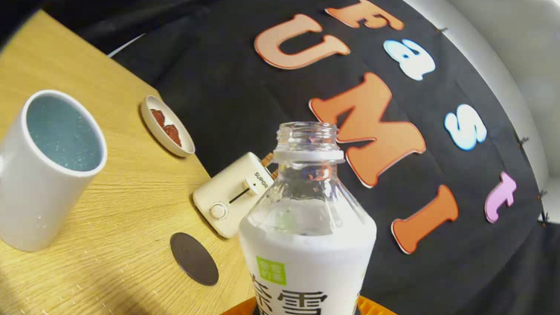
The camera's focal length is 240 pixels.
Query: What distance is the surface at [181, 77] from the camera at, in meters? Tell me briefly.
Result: In camera coordinates, the surface at [181, 77] has a depth of 0.801 m.
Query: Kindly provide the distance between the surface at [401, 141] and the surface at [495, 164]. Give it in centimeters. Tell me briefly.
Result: The distance separating the surface at [401, 141] and the surface at [495, 164] is roughly 56.1 cm.
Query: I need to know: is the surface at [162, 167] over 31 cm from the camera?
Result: yes
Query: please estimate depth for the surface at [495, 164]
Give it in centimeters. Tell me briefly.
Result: The surface at [495, 164] lies at roughly 78.1 cm from the camera.
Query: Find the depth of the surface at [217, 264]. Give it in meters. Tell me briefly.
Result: In this image, the depth of the surface at [217, 264] is roughly 0.346 m.
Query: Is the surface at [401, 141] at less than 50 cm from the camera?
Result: no
